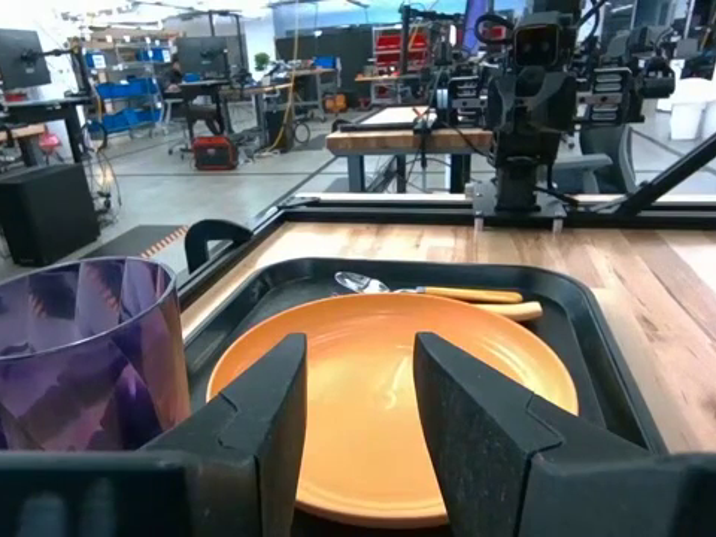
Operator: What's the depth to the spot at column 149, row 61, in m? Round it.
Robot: 5.66 meters
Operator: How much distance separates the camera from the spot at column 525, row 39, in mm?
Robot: 530 millimeters
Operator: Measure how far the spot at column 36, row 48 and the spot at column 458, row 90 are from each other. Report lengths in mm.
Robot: 4103 millimeters
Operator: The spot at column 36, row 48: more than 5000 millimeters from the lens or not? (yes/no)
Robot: no
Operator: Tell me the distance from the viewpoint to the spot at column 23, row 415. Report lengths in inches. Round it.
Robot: 6 inches
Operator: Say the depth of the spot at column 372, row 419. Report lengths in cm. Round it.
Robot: 34 centimeters
